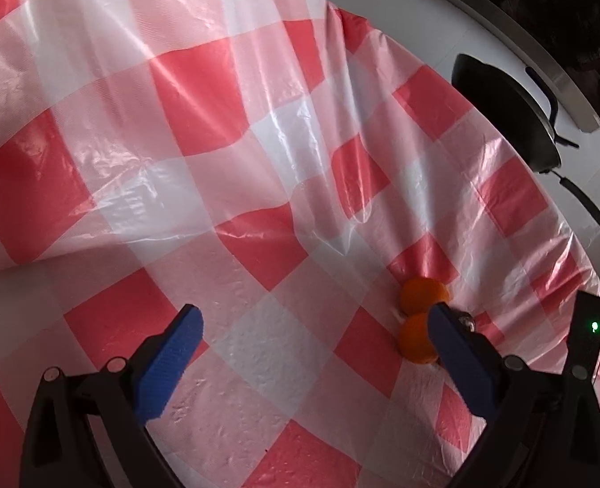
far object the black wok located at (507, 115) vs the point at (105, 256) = the black wok located at (507, 115)
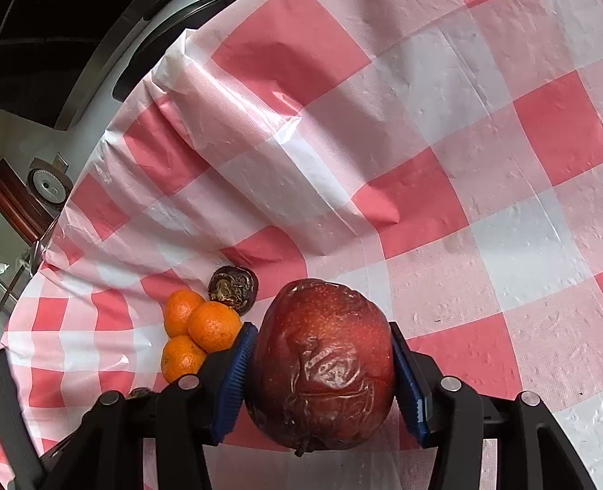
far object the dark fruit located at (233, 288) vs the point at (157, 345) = the point at (157, 345)
